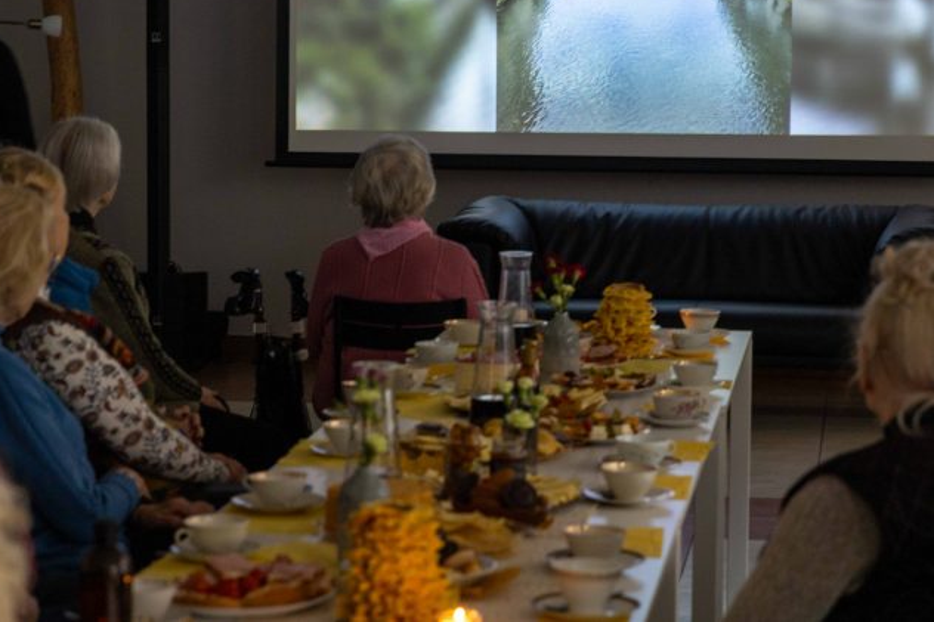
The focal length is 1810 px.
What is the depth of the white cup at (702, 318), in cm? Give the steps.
Edges: (679, 314), (719, 316)
Physical span ≈ 11.2 cm
Span in the image = √((719 − 679)² + (316 − 314)²) = 40 px
Depth = focal length × physical span ÷ span in the image = 1810 × 11.2 ÷ 40 = 506.8 cm
